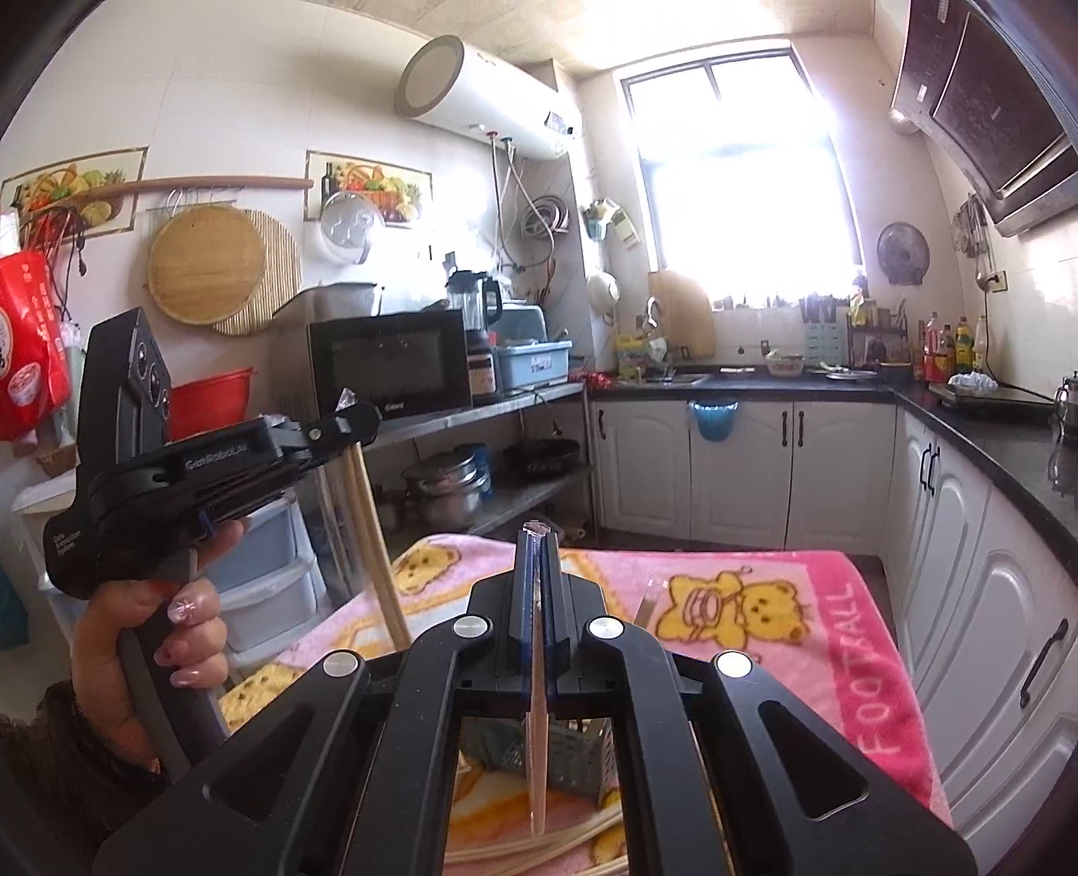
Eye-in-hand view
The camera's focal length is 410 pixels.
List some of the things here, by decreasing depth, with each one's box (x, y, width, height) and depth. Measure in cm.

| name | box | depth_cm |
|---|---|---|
| blue plastic container | [689, 402, 49, 40] | 137.6 |
| black blender | [447, 270, 56, 134] | 127.9 |
| stainless steel pot | [416, 473, 74, 59] | 118.1 |
| stainless steel pot | [402, 450, 77, 47] | 115.4 |
| black microwave oven | [270, 310, 202, 110] | 94.7 |
| gray plastic basket | [459, 718, 157, 85] | 24.2 |

